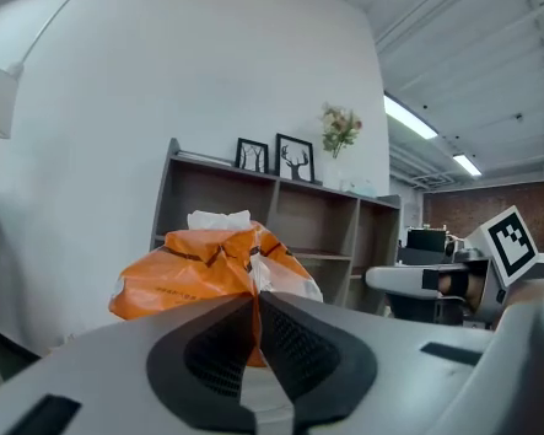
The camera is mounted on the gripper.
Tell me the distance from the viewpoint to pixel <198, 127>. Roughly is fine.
57 centimetres.
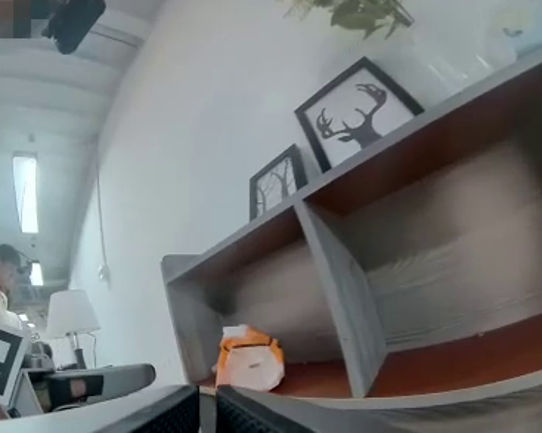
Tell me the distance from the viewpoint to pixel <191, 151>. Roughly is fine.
63 centimetres.
